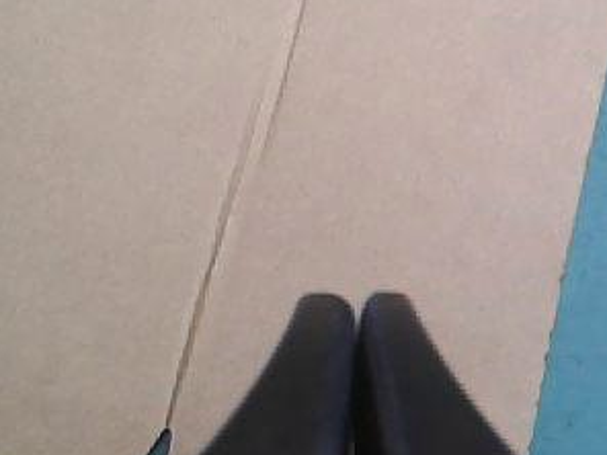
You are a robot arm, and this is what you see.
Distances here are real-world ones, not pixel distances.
> Compute the norm of the vector from the point at (573, 99) to the point at (23, 359).
About 15.4 centimeters
> For this image, determine the depth of the point at (437, 312).
About 25.7 centimeters
> Of the point at (380, 355) and the point at (286, 302), which one is farther from the camera?
The point at (286, 302)
> Check: the point at (573, 99) nearer than 20 centimeters to camera? Return a boolean.
False
> What is the depth value of the point at (23, 359)?
About 25.6 centimeters
> need distance the point at (286, 302) to the point at (210, 361)
About 2.3 centimeters
